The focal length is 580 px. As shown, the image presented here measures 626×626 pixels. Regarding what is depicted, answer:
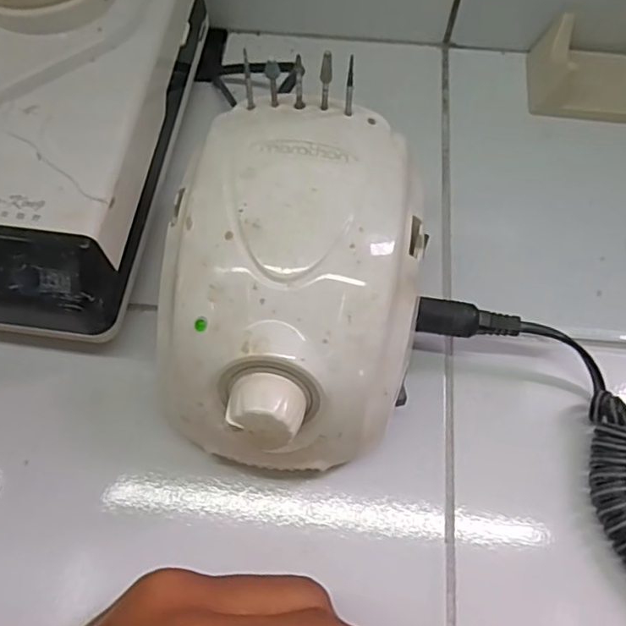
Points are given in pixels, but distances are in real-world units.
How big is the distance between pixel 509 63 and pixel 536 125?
0.162 ft

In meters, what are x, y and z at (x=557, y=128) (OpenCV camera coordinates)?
(0.139, -0.105, 0.337)

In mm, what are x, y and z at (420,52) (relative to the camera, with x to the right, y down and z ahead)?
(65, -159, 363)

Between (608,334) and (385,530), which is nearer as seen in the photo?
(385,530)

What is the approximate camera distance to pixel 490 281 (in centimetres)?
30.0

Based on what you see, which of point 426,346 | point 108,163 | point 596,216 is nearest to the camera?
point 108,163

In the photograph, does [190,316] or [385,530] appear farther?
[385,530]

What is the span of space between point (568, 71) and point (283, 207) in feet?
0.680

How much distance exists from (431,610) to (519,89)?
287 millimetres

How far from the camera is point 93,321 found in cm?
24.2

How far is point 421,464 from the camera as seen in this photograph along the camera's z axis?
0.262 metres

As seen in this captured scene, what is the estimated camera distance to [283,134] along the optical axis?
232mm

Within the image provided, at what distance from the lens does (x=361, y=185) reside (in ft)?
0.732

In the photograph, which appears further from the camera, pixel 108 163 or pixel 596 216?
pixel 596 216

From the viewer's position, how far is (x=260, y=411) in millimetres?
199

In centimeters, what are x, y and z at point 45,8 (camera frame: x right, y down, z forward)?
(-11.5, -13.1, 25.3)

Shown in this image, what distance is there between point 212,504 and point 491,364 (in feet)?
0.474

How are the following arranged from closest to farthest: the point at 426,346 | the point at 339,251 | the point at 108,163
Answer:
the point at 339,251, the point at 108,163, the point at 426,346

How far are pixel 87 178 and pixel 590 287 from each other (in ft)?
0.795

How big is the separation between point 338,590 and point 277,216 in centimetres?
15.4

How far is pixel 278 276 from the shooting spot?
20.9 cm

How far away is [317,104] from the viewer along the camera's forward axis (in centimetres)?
23.8

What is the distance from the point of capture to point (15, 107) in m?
0.252
